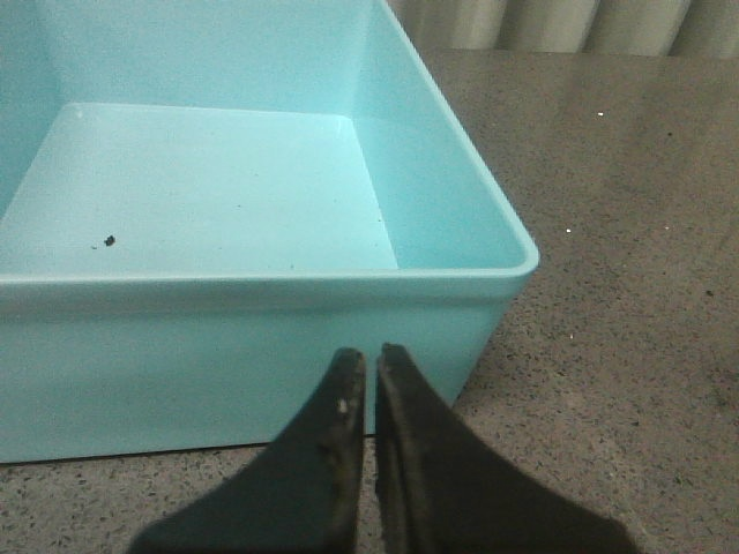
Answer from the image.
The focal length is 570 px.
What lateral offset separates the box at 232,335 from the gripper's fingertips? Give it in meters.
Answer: Left: 0.042m.
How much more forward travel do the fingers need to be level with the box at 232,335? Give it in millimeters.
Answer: About 64mm.
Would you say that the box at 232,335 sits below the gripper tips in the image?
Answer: No.
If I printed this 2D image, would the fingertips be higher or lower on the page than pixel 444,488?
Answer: Higher.
